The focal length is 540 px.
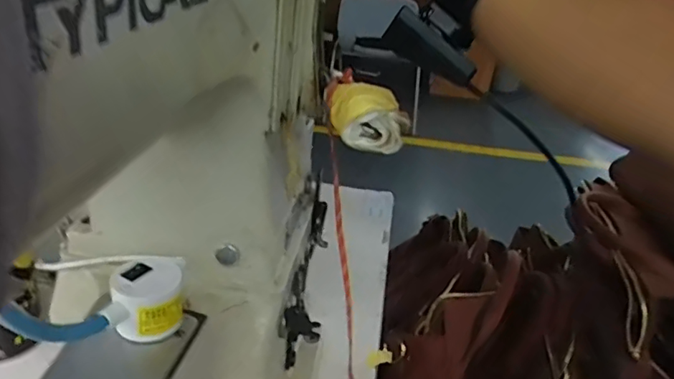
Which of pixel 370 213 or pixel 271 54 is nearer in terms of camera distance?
pixel 271 54

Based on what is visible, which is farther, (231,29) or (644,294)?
(644,294)

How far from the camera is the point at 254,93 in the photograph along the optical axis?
0.899ft

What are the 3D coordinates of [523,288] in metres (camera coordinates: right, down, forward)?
(0.234, 0.123, 0.675)

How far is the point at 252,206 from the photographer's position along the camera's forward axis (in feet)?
1.03

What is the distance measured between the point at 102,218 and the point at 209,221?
0.07 meters

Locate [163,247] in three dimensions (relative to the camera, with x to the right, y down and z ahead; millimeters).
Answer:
(-107, 36, 332)

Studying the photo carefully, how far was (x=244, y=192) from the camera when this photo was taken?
31.3 cm

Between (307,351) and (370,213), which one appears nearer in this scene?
(307,351)

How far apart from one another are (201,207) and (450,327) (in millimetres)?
310

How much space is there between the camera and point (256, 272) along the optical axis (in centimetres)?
33.1

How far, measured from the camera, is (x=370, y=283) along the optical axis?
601 mm

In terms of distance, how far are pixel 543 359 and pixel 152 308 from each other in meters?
0.45

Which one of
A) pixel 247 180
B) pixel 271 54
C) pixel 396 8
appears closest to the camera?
pixel 271 54

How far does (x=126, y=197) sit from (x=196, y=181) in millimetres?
46

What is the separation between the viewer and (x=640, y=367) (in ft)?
1.78

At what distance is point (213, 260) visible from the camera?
1.088 feet

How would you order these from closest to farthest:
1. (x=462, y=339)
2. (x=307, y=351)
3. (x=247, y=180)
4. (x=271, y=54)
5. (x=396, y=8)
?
(x=271, y=54), (x=247, y=180), (x=396, y=8), (x=307, y=351), (x=462, y=339)

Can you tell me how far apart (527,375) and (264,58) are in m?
0.48

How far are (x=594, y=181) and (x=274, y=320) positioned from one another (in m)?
0.60

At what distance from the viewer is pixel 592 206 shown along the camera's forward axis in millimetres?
641

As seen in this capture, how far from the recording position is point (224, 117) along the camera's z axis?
28.7 cm

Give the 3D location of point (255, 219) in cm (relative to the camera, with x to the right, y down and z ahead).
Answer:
(-4.8, 1.8, 31.8)
